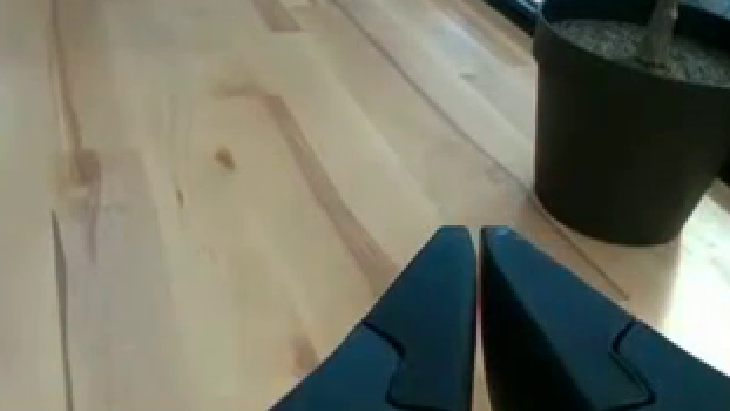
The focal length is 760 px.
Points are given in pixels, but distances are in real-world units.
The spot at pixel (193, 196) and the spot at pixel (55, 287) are 8.2 centimeters apart.
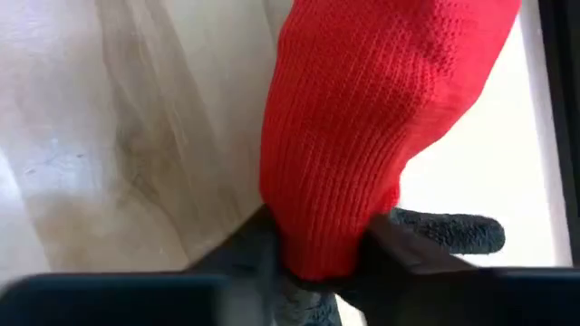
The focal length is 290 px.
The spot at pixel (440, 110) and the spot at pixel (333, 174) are 3.2 centimeters apart.
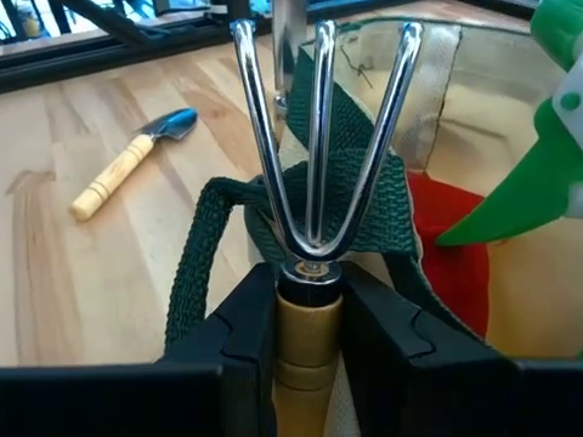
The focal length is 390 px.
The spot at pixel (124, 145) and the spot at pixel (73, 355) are 20.6 centimeters apart.
